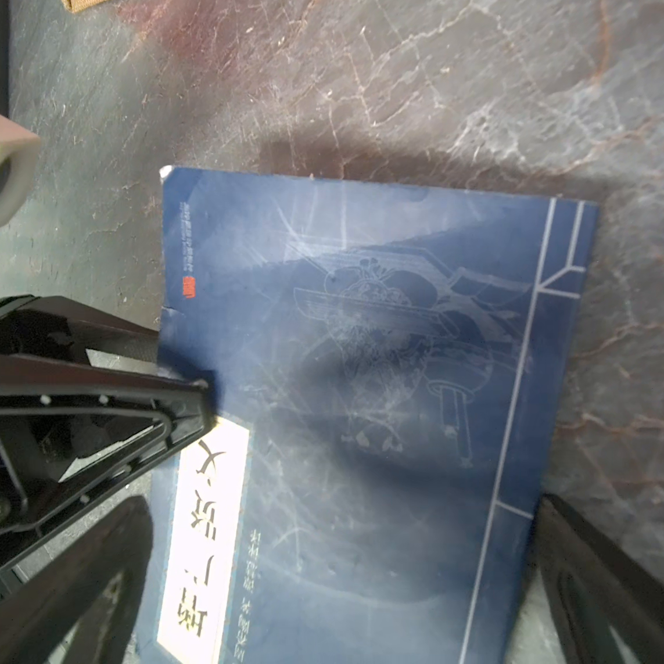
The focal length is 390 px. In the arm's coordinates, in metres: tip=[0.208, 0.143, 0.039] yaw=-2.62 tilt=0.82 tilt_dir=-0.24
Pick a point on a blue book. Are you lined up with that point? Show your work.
Blue book: at (371, 311)
Spot straight below the gripper: (389, 501)
Error right in the image ≈ -0.003 m
Error up in the image ≈ 0.050 m
Image right, in the arm's axes = (cos(yaw), sin(yaw)) = (cos(-2.62), sin(-2.62)) = (-0.867, -0.498)
Image up, in the arm's axes = (-sin(yaw), cos(yaw)) = (0.498, -0.867)
Move = error right · image right + error up · image up = -0.003 · (-0.867, -0.498) + 0.050 · (0.498, -0.867) = (0.028, -0.042) m
Target = tip + move = (0.208, 0.143) + (0.028, -0.042) = (0.236, 0.101) m
Length of the move = √(0.028² + (-0.042)²) = 0.050 m
Lined up (within 0.02 m)? 0.050 ≥ 0.02, so no
